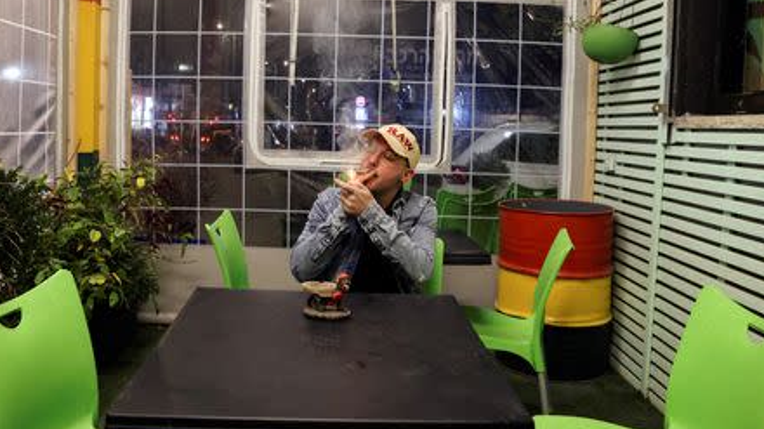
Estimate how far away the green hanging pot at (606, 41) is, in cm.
361.3
